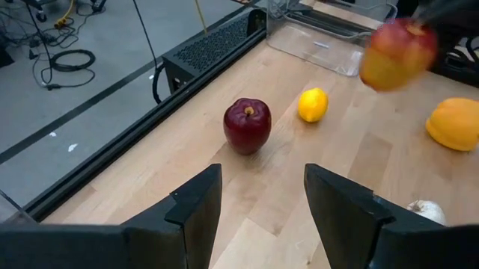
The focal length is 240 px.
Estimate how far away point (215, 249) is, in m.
0.29
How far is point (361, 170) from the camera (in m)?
0.38
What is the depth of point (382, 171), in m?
0.38
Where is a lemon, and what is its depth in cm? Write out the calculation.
Position in the image: (313, 99)
Opposite edges: (313, 88), (313, 122)
Size in pixels = 122 - 88 = 34 px
True size ≈ 5.9 cm
Depth = focal length × true size / size in pixels = 240 × 5.9 / 34 = 41.6 cm
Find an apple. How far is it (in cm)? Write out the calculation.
Position in the image: (247, 119)
Opposite edges: (247, 99), (247, 154)
Size in pixels = 154 - 99 = 55 px
True size ≈ 8.1 cm
Depth = focal length × true size / size in pixels = 240 × 8.1 / 55 = 35.3 cm
